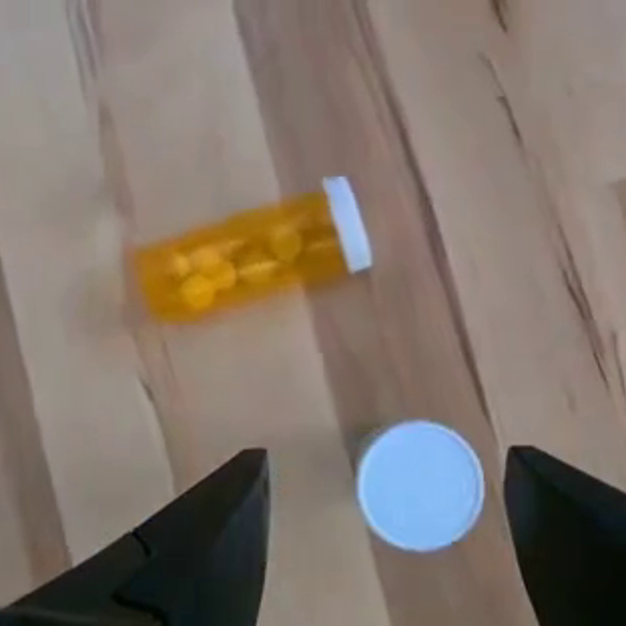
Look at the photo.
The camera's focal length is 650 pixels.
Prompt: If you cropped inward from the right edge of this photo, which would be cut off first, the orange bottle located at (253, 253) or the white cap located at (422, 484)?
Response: The white cap.

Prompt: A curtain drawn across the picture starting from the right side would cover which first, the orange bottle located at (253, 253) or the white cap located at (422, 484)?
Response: The white cap.

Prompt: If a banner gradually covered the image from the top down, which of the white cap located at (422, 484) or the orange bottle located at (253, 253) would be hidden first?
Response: The orange bottle.

